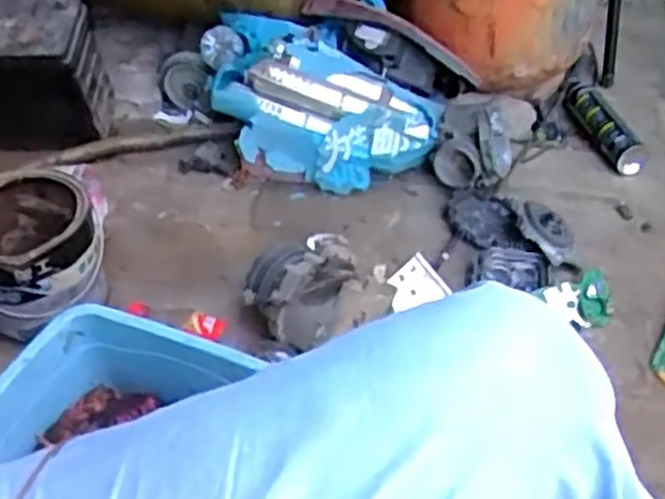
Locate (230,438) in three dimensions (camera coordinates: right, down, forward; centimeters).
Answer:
(-4.8, 9.0, 37.3)

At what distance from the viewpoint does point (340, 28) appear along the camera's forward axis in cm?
119.4

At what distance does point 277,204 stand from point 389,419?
819 millimetres

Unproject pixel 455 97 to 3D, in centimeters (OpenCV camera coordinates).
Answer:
(19.7, -24.2, 124.8)

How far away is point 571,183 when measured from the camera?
1.159 meters

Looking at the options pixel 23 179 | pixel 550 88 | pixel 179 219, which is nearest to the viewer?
pixel 23 179

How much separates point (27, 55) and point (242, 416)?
0.860 metres

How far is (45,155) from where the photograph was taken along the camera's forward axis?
121.6 cm

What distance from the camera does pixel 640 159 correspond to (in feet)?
3.736

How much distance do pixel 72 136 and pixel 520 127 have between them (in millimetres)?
698

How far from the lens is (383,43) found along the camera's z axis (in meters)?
1.163

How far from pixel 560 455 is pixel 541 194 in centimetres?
82.5

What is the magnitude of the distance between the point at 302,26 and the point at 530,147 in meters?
0.400

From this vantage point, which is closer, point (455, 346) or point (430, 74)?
point (455, 346)

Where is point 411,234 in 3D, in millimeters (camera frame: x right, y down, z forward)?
(112, -21, 1104)

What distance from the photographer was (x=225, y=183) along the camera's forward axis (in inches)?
46.42

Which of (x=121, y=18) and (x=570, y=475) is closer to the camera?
(x=570, y=475)

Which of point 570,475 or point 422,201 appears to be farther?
point 422,201

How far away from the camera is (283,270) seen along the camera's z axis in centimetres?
91.1

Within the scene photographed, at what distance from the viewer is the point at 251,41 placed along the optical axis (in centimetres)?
121.3

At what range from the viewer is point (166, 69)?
1.327m

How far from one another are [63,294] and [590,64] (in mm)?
973

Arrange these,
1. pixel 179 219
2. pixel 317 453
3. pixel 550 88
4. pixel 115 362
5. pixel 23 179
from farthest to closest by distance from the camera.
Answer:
pixel 550 88
pixel 179 219
pixel 23 179
pixel 115 362
pixel 317 453
